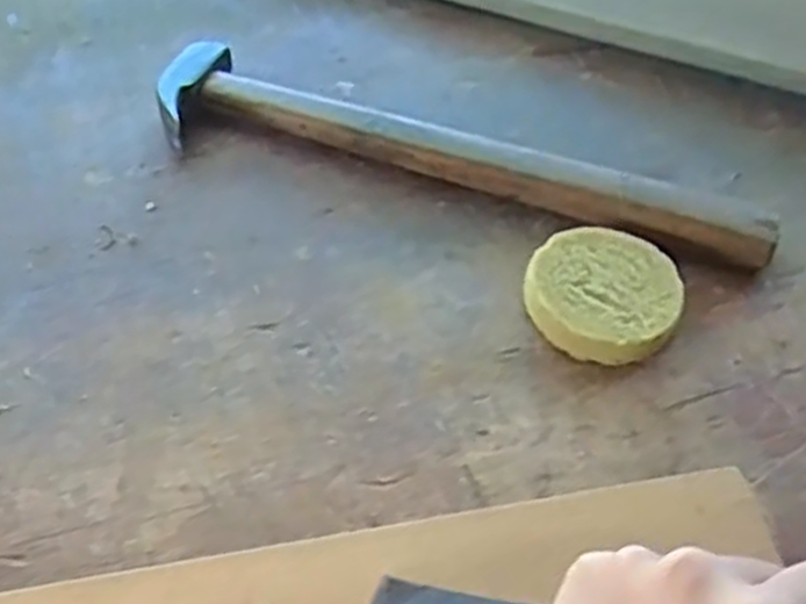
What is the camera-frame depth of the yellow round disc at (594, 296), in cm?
47.9
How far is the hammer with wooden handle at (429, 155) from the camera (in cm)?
53.2
